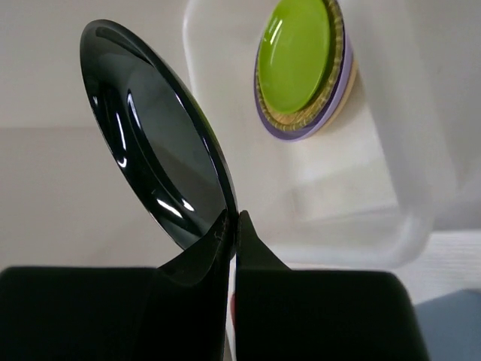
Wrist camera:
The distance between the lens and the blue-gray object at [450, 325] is 28 cm.
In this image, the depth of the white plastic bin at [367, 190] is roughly 35 cm.
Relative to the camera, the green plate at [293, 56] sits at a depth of 38 cm.
